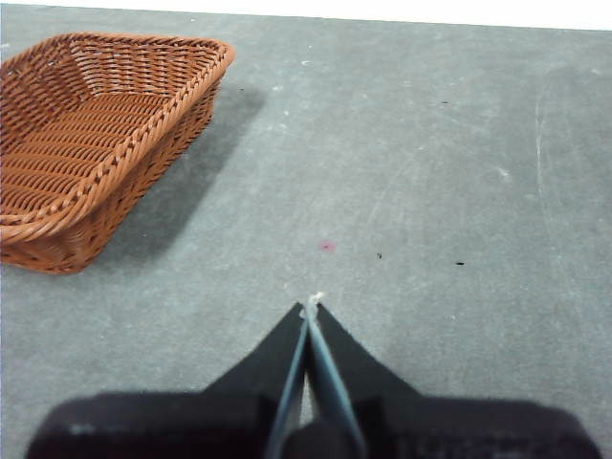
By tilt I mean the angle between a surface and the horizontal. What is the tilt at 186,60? 77°
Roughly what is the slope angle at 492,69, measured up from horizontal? 0°
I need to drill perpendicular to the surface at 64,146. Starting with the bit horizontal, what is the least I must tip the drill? 87°
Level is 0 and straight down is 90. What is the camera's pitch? 42°
